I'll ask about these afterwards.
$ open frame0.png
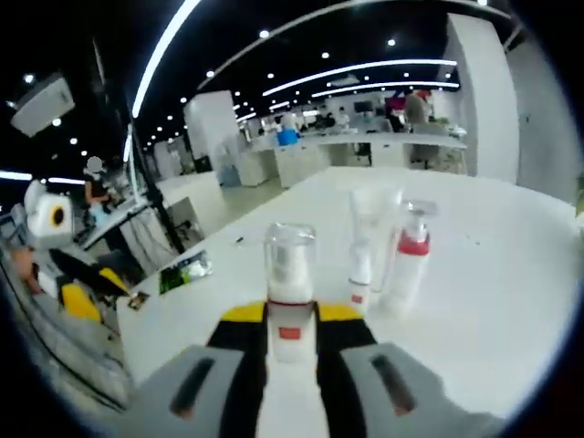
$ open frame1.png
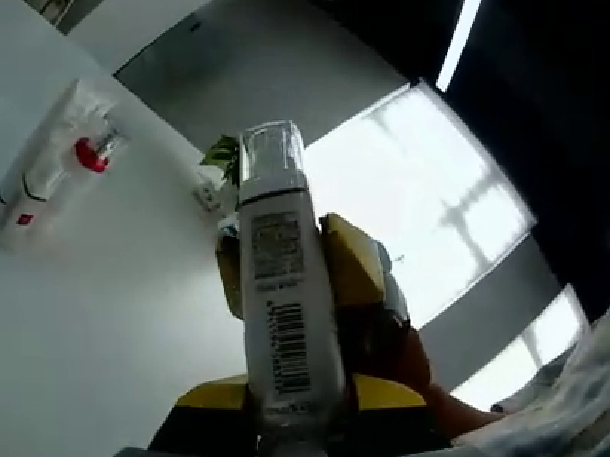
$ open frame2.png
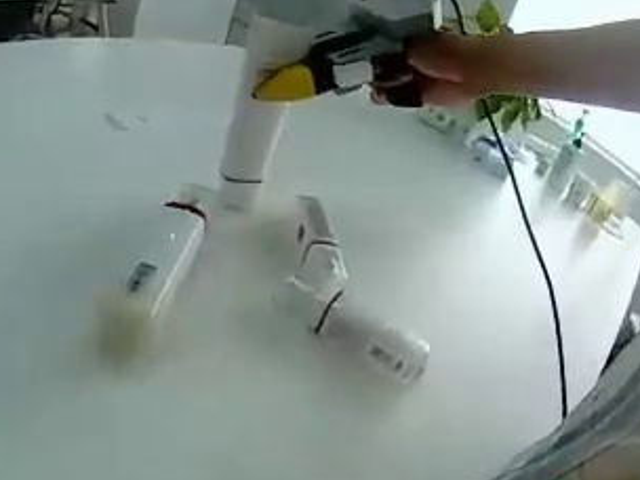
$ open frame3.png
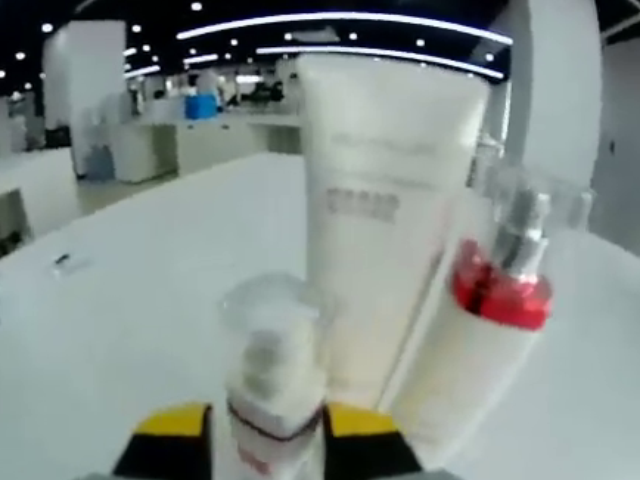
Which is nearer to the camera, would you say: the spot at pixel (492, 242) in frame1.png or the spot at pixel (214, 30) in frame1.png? The spot at pixel (492, 242) in frame1.png.
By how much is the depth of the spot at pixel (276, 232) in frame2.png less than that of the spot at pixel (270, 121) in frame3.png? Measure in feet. 6.7 ft.
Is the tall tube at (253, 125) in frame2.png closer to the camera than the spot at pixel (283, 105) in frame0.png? Yes.
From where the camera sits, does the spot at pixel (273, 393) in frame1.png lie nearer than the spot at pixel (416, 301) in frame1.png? Yes.
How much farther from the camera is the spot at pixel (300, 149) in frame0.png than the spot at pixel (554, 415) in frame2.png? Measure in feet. 7.5 ft.
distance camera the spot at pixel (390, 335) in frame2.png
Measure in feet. Approx. 1.0 ft.
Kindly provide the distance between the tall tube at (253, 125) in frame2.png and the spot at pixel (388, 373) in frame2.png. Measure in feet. Approx. 0.8 ft.
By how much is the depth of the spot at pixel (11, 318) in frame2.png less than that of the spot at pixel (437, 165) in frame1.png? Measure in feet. 7.5 ft.
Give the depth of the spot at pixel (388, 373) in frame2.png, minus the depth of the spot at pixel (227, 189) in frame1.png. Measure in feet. -2.4 ft.
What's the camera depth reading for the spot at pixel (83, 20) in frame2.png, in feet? Approx. 10.2 ft.
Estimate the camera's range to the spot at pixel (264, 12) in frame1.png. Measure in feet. Approx. 9.1 ft.
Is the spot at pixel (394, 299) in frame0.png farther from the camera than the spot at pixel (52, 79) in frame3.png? No.
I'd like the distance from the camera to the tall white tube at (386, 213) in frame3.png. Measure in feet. Approx. 0.3 ft.
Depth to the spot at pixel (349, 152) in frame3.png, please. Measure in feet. Approx. 0.3 ft.
